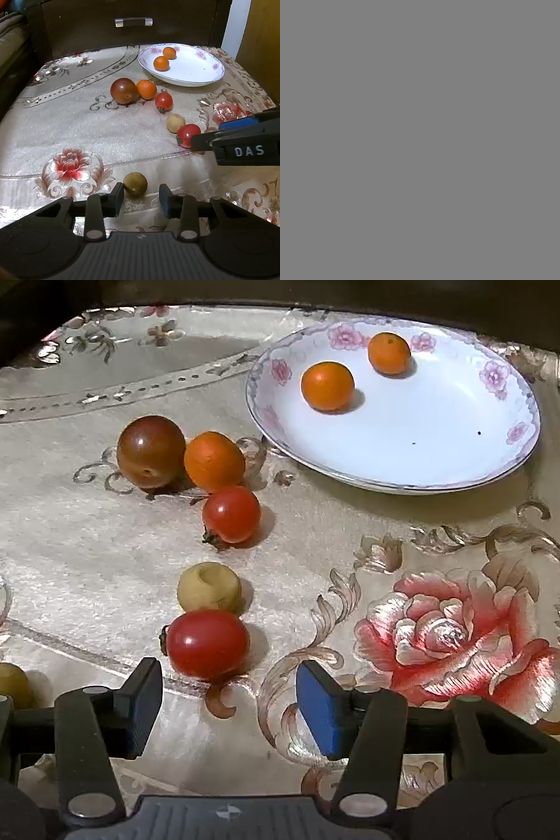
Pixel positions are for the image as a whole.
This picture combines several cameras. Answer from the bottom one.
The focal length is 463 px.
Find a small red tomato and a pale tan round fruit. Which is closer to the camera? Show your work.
Small red tomato: pixel (231, 514), depth ≈ 22.5 cm
Pale tan round fruit: pixel (209, 587), depth ≈ 20.1 cm
Compare the depths: 20.1 < 22.5
Closer: pale tan round fruit
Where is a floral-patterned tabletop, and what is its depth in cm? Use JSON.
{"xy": [448, 549], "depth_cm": 21.6}
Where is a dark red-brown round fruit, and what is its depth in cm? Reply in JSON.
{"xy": [151, 452], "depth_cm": 24.6}
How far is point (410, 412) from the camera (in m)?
0.27
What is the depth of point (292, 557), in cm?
22.8
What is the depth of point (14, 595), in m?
0.23
